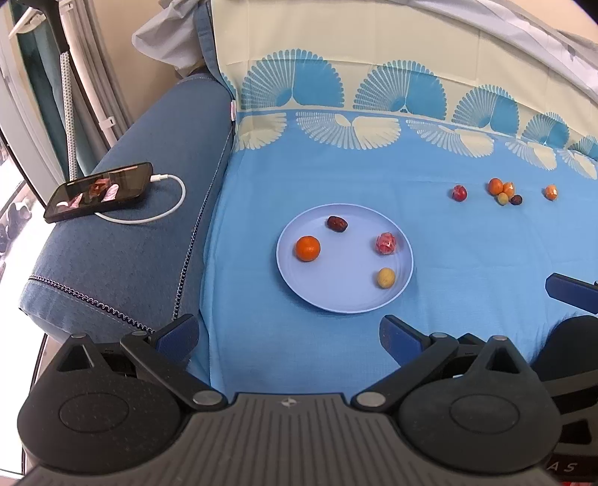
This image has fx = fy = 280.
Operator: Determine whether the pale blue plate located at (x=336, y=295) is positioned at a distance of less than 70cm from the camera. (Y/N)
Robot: Y.
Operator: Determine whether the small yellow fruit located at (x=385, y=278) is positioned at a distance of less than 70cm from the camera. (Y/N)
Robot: Y.
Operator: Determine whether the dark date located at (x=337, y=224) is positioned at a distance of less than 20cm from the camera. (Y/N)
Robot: N.
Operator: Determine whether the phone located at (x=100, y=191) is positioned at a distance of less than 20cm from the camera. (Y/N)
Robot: N.
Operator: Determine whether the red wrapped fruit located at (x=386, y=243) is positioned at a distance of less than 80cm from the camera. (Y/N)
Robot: Y.
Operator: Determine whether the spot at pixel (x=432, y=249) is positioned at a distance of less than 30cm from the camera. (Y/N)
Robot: N.
